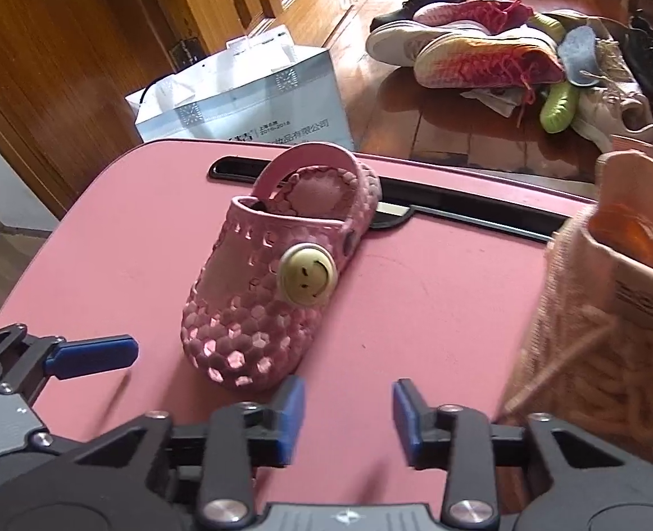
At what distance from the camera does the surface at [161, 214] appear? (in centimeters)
~30.3 centimeters.

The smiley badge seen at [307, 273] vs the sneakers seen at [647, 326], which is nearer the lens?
The sneakers.

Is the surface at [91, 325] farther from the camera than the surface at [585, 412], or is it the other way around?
The surface at [91, 325].

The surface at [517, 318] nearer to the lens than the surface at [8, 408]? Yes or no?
No.

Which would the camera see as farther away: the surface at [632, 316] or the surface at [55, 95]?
The surface at [55, 95].

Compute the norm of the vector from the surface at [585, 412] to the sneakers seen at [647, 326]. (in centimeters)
~3.5 centimeters.

